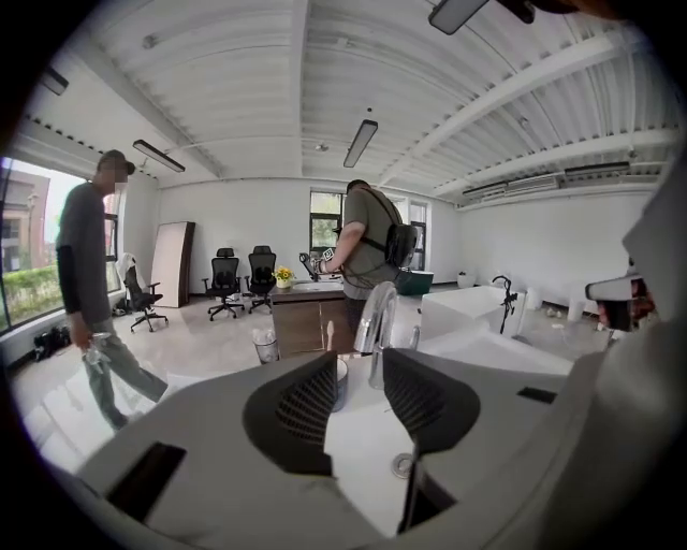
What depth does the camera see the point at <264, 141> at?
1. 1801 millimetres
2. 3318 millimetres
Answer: 1.
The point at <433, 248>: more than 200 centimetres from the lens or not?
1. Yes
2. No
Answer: 1.
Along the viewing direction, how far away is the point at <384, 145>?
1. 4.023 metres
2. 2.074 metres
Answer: 2.
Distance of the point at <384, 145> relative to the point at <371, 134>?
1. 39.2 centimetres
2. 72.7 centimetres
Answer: 2.
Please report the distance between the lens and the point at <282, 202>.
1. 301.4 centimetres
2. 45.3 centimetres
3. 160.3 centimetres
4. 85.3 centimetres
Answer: 1.
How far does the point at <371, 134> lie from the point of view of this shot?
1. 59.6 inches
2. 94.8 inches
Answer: 1.
